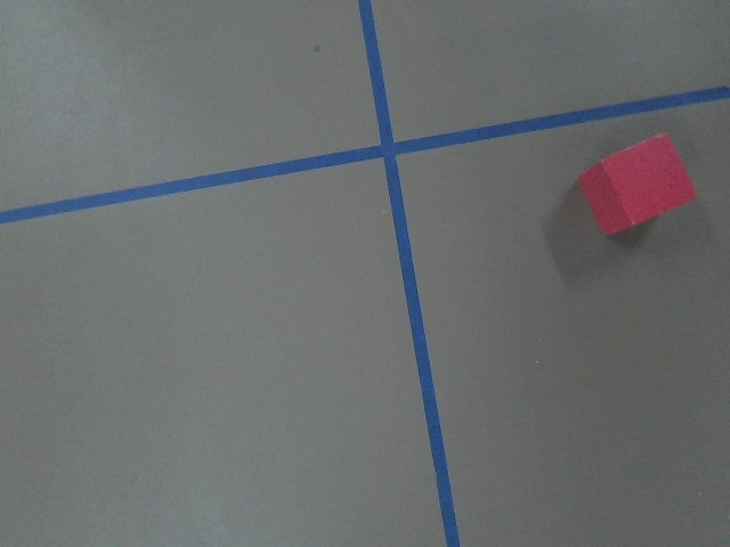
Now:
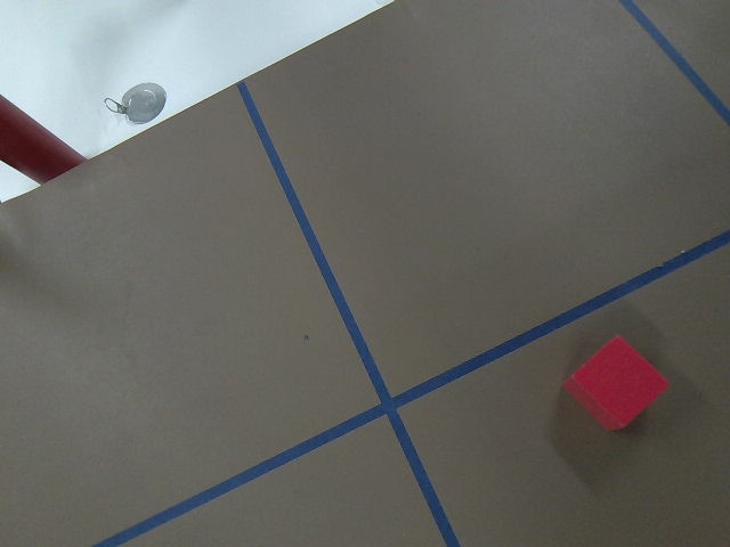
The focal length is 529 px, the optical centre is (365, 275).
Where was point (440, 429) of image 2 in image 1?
[436, 188]
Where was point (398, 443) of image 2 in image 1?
[387, 190]
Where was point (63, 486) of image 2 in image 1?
[3, 137]
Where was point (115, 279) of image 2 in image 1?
out of view
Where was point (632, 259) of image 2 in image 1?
[700, 70]
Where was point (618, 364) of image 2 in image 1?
[654, 160]
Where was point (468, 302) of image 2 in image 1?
[509, 64]
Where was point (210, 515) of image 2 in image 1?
[166, 209]
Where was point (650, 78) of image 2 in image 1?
out of view
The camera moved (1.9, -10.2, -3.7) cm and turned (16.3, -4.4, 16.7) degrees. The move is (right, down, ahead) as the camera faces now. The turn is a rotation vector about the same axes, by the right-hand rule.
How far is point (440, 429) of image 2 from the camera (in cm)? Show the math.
Match in image 1: (436, 188)
Lens distortion: small
Without the rotation = (436, 188) rotated by (-16.3, 4.4, -16.7) degrees = (470, 315)
Disparity in y = 315 - 429 = -114 px
Pixels from centre = 315 - 275 = 40 px
Depth = (focal length * move down - pixels from centre * move ahead) / disparity = (529 * (-10.2) - 40 * (-3.7)) / (-114) = (-5395.8 - (-148)) / (-114) = -5247.8 / (-114) = 46.0 cm
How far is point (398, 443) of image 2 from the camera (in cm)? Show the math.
Match in image 1: (387, 190)
Lens distortion: small
Without the rotation = (387, 190) rotated by (-16.3, 4.4, -16.7) degrees = (424, 331)
Disparity in y = 331 - 443 = -112 px
Pixels from centre = 331 - 275 = 56 px
Depth = (focal length * move down - pixels from centre * move ahead) / disparity = (529 * (-10.2) - 56 * (-3.7)) / (-112) = (-5395.8 - (-207.2)) / (-112) = -5188.6 / (-112) = 46.3 cm
